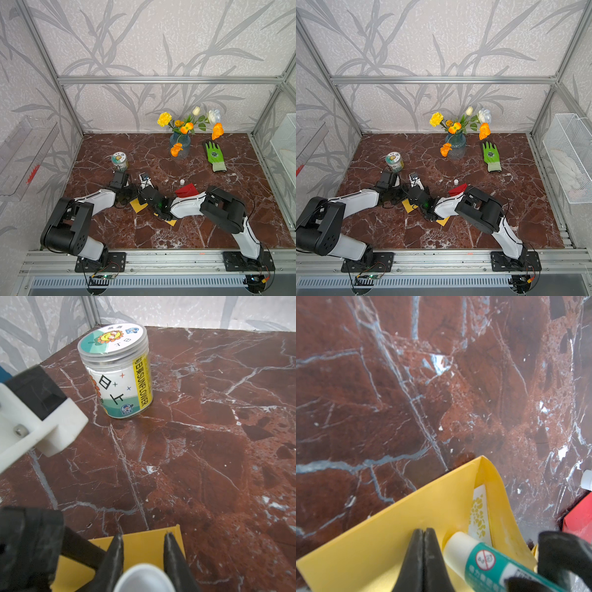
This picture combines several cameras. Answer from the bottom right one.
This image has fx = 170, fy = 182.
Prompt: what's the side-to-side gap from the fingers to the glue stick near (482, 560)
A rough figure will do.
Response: That's 3 cm to the right.

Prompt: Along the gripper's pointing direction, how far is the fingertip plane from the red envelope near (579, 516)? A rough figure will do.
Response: About 9 cm along the axis.

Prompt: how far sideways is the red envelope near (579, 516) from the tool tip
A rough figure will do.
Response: 20 cm to the right, approximately.

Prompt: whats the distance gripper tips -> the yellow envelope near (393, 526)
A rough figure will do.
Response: 2 cm, roughly.

